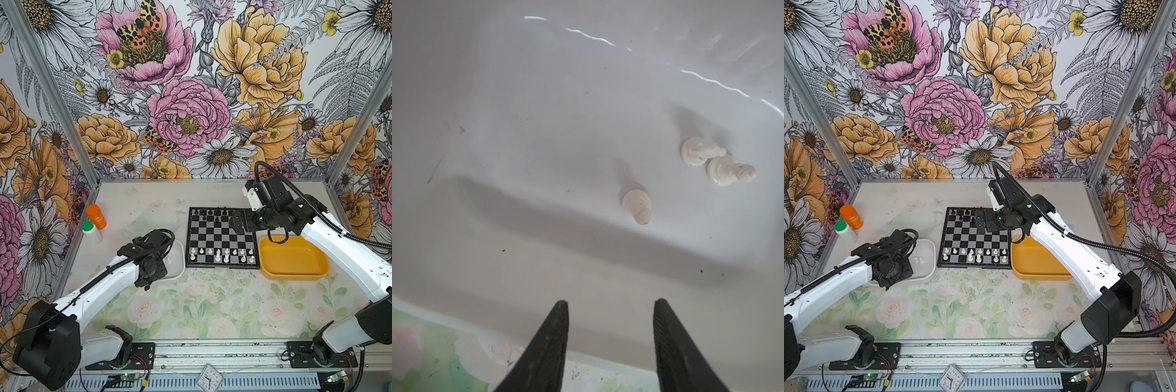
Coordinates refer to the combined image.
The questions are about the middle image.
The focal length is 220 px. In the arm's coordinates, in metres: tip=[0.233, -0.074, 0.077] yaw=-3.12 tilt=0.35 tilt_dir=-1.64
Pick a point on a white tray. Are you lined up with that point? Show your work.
White tray: pixel (408, 170)
Going straight down, the gripper lands at: (607, 253)
Offset right in the image ≈ -0.105 m
Offset up in the image ≈ 0.057 m
Image right, in the arm's axes = (cos(yaw), sin(yaw)) = (cos(-3.12), sin(-3.12)) = (-1.000, -0.022)
Image up, in the arm's axes = (-sin(yaw), cos(yaw)) = (0.022, -1.000)
Move = offset right × image right + offset up × image up = -0.105 × (-1.000, -0.022) + 0.057 × (0.022, -1.000) = (0.106, -0.055) m
Target = tip + move = (0.233, -0.074) + (0.106, -0.055) = (0.339, -0.129) m
Length of the move = √(0.106² + (-0.055)²) = 0.119 m
Lined up (within 0.02 m)? 0.119 ≥ 0.02, so no
